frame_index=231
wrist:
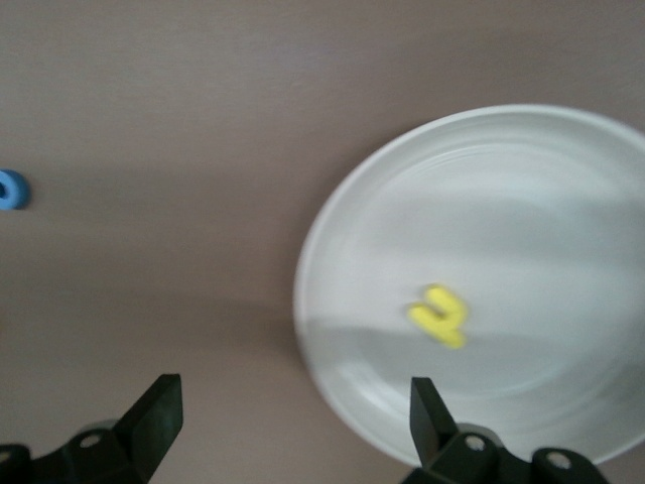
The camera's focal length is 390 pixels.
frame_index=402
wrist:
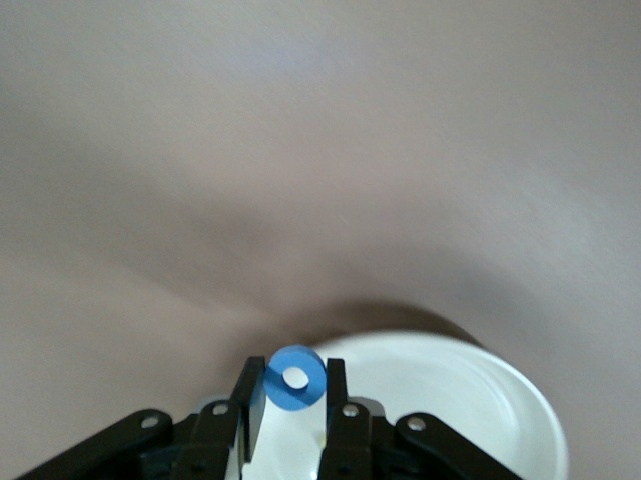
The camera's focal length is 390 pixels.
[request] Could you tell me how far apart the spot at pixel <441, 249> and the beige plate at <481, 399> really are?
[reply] 3.7 inches
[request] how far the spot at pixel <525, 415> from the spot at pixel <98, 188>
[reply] It's about 10.4 inches.
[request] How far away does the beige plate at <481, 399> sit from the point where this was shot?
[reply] The beige plate at <481, 399> sits about 8.9 inches away.
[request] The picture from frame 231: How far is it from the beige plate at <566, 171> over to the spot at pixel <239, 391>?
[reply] That's roughly 9.0 inches.
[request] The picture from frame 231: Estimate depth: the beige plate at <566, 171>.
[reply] Depth: 7.2 inches.
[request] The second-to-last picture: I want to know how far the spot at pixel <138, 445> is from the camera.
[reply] About 4.5 inches from the camera.
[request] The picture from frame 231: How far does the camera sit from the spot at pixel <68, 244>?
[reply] Estimated at 9.9 inches.
